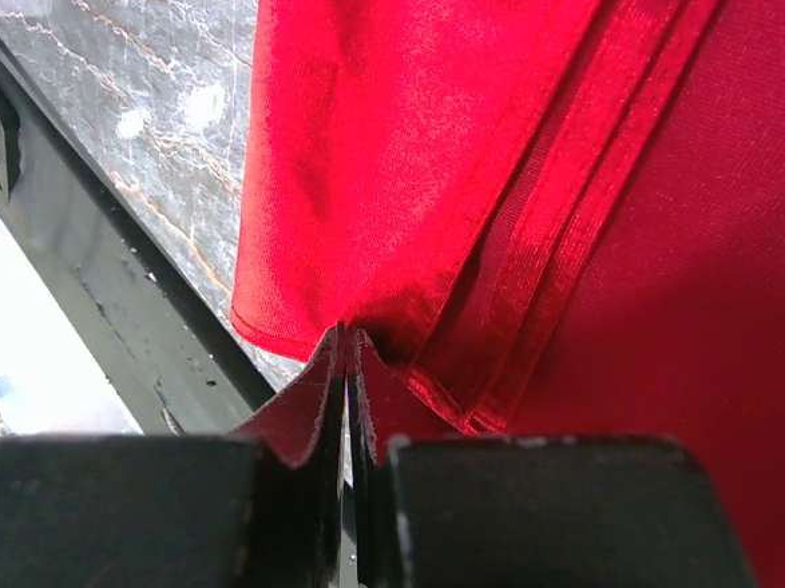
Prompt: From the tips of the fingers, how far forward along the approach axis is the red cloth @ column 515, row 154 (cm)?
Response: 0.9

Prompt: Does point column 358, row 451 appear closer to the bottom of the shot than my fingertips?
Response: yes

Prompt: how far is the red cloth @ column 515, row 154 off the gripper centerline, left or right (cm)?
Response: right 3.6

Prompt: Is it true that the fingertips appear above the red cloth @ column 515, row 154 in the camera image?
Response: no

